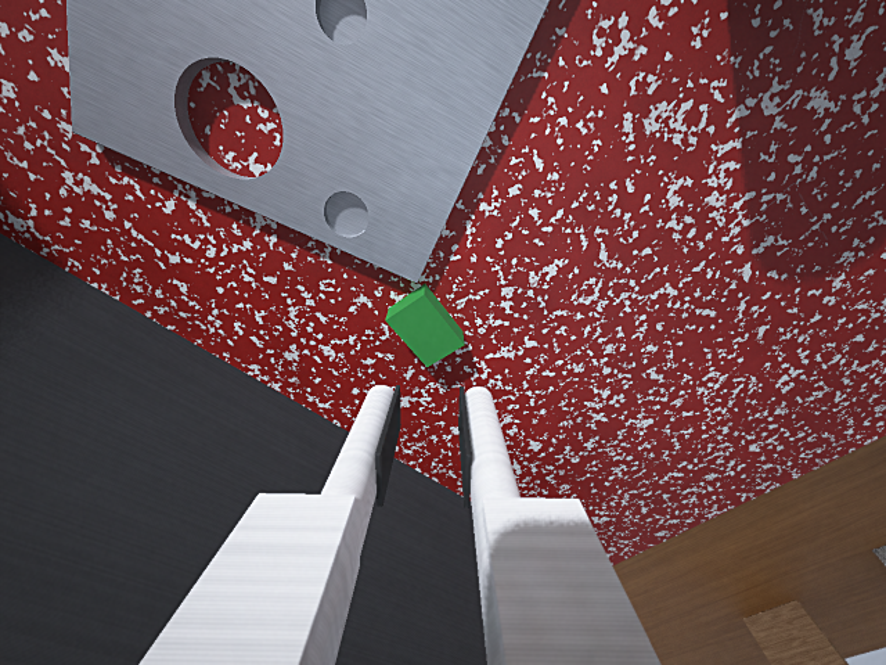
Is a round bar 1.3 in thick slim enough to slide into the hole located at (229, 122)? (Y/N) Y
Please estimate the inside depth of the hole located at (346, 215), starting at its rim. 0.2 in
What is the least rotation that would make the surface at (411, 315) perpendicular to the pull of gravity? 1°
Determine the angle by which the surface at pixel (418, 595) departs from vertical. 0°
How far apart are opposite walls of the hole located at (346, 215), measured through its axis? 1.0 in
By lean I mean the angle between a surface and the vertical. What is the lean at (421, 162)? 90°
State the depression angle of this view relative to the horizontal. 60°
